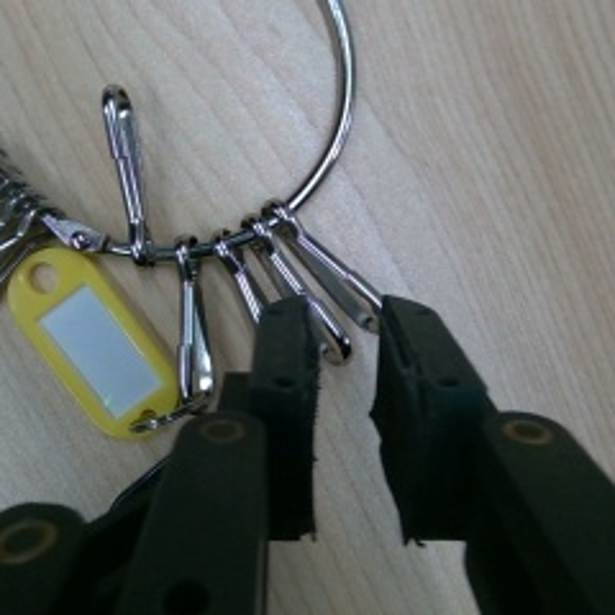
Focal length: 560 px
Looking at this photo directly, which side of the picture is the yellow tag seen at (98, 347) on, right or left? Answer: Left.
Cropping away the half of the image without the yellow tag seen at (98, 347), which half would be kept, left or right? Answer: Left.
